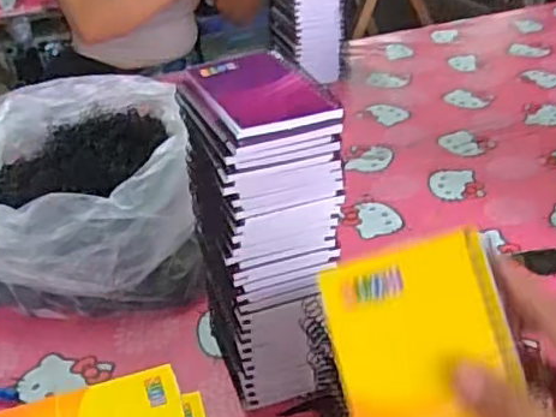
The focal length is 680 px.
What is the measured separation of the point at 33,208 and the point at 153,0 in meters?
0.68

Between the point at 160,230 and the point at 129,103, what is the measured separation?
11.04 inches

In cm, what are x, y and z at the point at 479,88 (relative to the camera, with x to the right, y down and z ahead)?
(36.4, -21.7, 122.1)

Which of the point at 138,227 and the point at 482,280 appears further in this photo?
the point at 138,227

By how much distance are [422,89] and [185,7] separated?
0.56m

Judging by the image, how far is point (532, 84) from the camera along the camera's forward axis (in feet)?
4.03

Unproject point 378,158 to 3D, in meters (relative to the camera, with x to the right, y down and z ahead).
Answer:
(0.151, -0.075, 1.016)

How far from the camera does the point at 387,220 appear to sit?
0.88 m

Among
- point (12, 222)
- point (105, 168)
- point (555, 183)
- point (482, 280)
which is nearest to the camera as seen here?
point (482, 280)

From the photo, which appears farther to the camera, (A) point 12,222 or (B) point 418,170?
(B) point 418,170

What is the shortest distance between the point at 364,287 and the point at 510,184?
665 millimetres

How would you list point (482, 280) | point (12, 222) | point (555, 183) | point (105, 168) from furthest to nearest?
point (555, 183)
point (105, 168)
point (12, 222)
point (482, 280)

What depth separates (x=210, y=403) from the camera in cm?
63.8

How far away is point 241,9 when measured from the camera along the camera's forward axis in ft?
4.95

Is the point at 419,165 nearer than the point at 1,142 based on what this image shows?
No

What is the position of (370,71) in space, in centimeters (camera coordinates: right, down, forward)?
(18.0, -26.5, 132.0)

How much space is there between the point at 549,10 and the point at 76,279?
1.35 meters

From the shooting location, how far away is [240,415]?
0.63 meters

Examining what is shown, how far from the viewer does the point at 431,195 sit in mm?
924

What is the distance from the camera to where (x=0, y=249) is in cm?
70.6

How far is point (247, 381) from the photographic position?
61.7 cm

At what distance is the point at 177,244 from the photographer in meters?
0.75

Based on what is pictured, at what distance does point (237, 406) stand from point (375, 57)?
962mm
